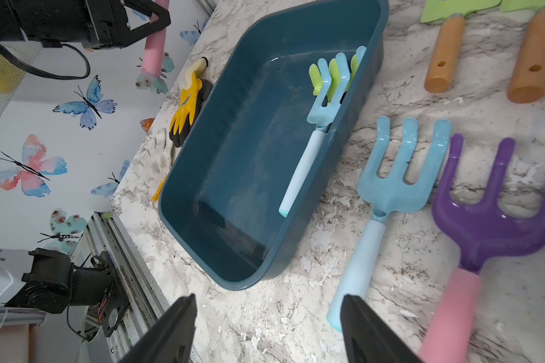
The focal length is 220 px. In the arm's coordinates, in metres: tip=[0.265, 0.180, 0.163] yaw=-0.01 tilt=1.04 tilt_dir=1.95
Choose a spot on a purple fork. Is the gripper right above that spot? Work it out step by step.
Purple fork: at (489, 233)
Going straight down, the gripper lands at: (349, 307)
Offset right in the image ≈ 0.119 m
Offset up in the image ≈ 0.050 m
Image right, in the arm's axes = (cos(yaw), sin(yaw)) = (cos(-0.01), sin(-0.01)) = (1.000, -0.010)
Image up, in the arm's axes = (-sin(yaw), cos(yaw)) = (0.010, 1.000)
Move = offset right * image right + offset up * image up = 0.119 * (1.000, -0.010) + 0.050 * (0.010, 1.000) = (0.119, 0.049) m
Target = tip + move = (0.265, 0.180) + (0.119, 0.049) = (0.384, 0.229) m
Distance to move = sqrt(0.119^2 + 0.049^2) = 0.129 m
Lined up (within 0.02 m)? 0.129 >= 0.02, so no
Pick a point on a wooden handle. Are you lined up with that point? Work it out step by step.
Wooden handle: at (444, 60)
Going straight down, the gripper lands at: (349, 307)
Offset right in the image ≈ 0.134 m
Offset up in the image ≈ 0.208 m
Image right, in the arm's axes = (cos(yaw), sin(yaw)) = (cos(-0.01), sin(-0.01)) = (1.000, -0.010)
Image up, in the arm's axes = (-sin(yaw), cos(yaw)) = (0.010, 1.000)
Move = offset right * image right + offset up * image up = 0.134 * (1.000, -0.010) + 0.208 * (0.010, 1.000) = (0.136, 0.207) m
Target = tip + move = (0.265, 0.180) + (0.136, 0.207) = (0.401, 0.387) m
Distance to move = sqrt(0.136^2 + 0.207^2) = 0.248 m
Lined up (within 0.02 m)? 0.248 >= 0.02, so no
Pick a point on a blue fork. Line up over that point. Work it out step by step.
Blue fork: at (392, 195)
Going straight down, the gripper lands at: (349, 307)
Offset right in the image ≈ 0.061 m
Offset up in the image ≈ 0.096 m
Image right, in the arm's axes = (cos(yaw), sin(yaw)) = (cos(-0.01), sin(-0.01)) = (1.000, -0.010)
Image up, in the arm's axes = (-sin(yaw), cos(yaw)) = (0.010, 1.000)
Move = offset right * image right + offset up * image up = 0.061 * (1.000, -0.010) + 0.096 * (0.010, 1.000) = (0.062, 0.095) m
Target = tip + move = (0.265, 0.180) + (0.062, 0.095) = (0.327, 0.275) m
Distance to move = sqrt(0.062^2 + 0.095^2) = 0.113 m
Lined up before moving (within 0.02 m)? 0.113 >= 0.02, so no
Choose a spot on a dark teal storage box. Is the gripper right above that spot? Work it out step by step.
Dark teal storage box: at (229, 177)
Going straight down, the gripper lands at: (349, 307)
Offset right in the image ≈ -0.168 m
Offset up in the image ≈ 0.184 m
Image right, in the arm's axes = (cos(yaw), sin(yaw)) = (cos(-0.01), sin(-0.01)) = (1.000, -0.010)
Image up, in the arm's axes = (-sin(yaw), cos(yaw)) = (0.010, 1.000)
Move = offset right * image right + offset up * image up = -0.168 * (1.000, -0.010) + 0.184 * (0.010, 1.000) = (-0.166, 0.186) m
Target = tip + move = (0.265, 0.180) + (-0.166, 0.186) = (0.099, 0.366) m
Distance to move = sqrt((-0.166)^2 + 0.186^2) = 0.249 m
Lined up (within 0.02 m)? 0.249 >= 0.02, so no
